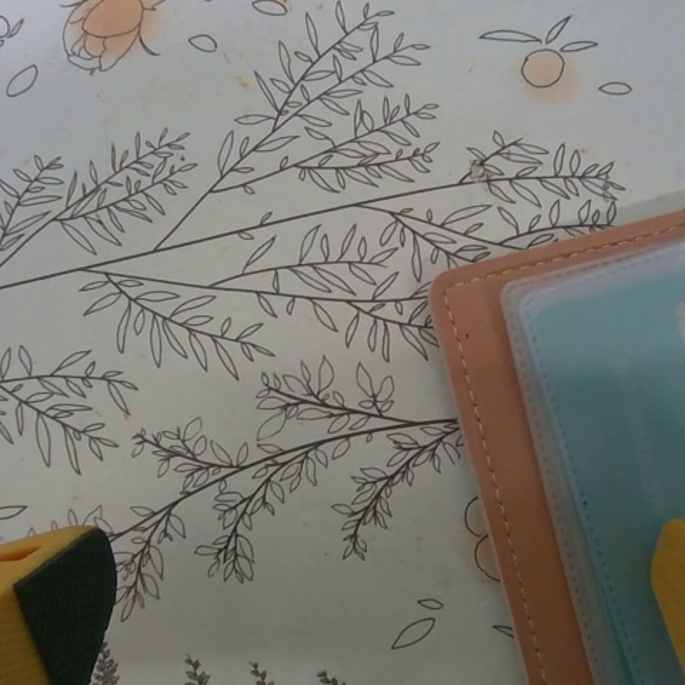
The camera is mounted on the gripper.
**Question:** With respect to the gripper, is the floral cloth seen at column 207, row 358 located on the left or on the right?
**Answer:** It's left for the floral cloth seen at column 207, row 358.

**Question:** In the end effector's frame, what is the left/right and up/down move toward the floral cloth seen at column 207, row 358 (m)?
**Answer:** Shift 0.034 metres to the left and 0.021 metres up.

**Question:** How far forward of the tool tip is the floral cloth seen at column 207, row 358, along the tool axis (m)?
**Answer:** 0.029 metres along the approach axis.

